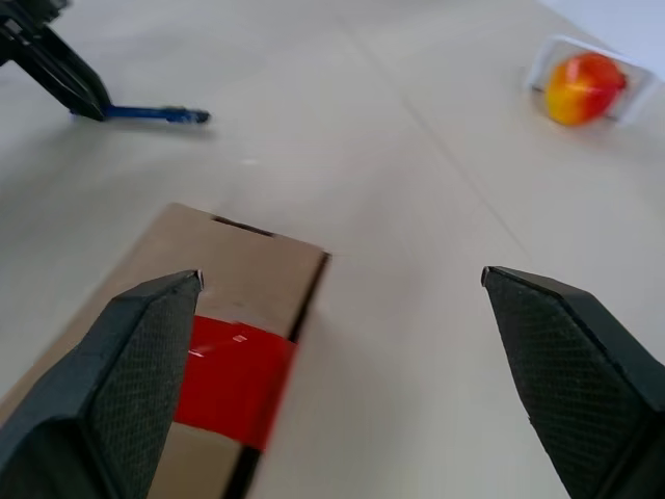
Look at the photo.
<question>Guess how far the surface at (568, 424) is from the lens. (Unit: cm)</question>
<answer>7.0 cm</answer>
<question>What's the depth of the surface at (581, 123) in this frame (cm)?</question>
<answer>43.3 cm</answer>
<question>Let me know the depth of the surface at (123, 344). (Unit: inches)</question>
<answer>2.5 in</answer>
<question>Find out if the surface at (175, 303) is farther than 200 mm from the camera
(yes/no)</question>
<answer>no</answer>
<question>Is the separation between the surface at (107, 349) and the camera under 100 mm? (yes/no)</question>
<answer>yes</answer>
